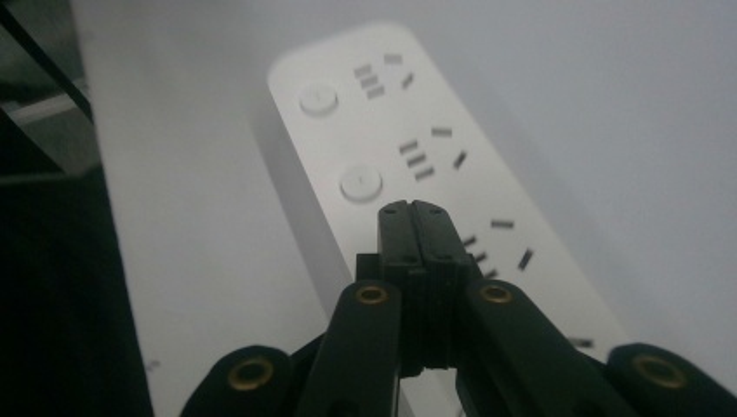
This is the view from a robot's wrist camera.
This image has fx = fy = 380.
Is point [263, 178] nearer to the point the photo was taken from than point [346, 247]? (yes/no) no
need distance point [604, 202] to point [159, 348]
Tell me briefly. The distance is about 193 mm.
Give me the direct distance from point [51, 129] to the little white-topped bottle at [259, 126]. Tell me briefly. I don't see the little white-topped bottle anywhere in the frame.
